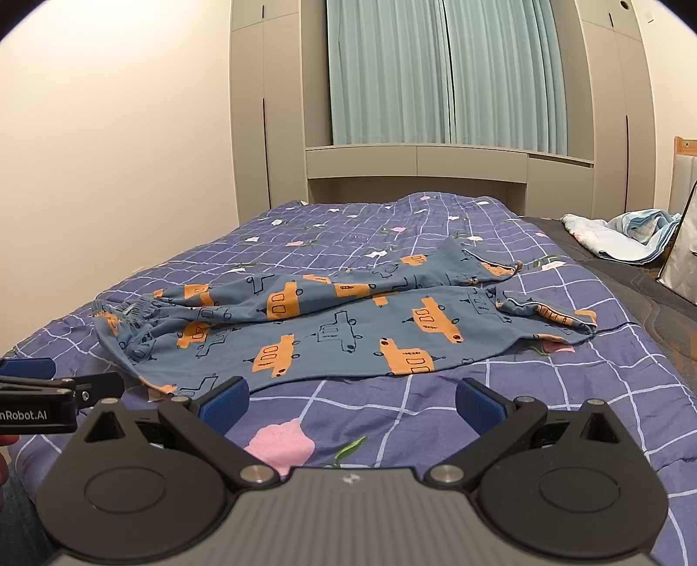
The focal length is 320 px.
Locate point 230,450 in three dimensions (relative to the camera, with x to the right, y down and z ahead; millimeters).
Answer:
(-27, 33, 62)

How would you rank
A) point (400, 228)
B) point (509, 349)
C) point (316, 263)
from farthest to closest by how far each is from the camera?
point (400, 228), point (316, 263), point (509, 349)

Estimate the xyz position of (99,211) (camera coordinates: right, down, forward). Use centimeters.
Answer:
(-115.5, -41.3, 110.2)

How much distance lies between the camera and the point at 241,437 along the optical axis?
19.5cm

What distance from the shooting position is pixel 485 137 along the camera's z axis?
1.949 meters

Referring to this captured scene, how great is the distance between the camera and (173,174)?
151.7 cm

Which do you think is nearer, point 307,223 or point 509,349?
point 509,349

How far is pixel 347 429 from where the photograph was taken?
212 mm

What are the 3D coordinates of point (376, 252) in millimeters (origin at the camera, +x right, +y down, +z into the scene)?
(52, -104, 679)

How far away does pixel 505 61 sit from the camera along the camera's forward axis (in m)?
1.653

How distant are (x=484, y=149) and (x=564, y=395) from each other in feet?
5.959

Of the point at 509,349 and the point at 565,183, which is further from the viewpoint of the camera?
the point at 565,183

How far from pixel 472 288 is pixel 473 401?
34.7cm

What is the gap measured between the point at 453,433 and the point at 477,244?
0.570 m

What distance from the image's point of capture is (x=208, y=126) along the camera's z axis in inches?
67.03

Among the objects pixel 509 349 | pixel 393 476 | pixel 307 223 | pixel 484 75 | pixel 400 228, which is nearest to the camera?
pixel 393 476

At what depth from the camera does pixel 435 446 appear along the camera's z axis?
194 millimetres

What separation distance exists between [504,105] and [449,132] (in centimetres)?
48.7

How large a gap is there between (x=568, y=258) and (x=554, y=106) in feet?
6.894

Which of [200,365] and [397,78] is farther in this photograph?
[397,78]

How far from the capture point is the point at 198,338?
1.246ft

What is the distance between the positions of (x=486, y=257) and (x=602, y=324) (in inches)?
11.43

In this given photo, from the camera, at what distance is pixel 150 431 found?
72 mm
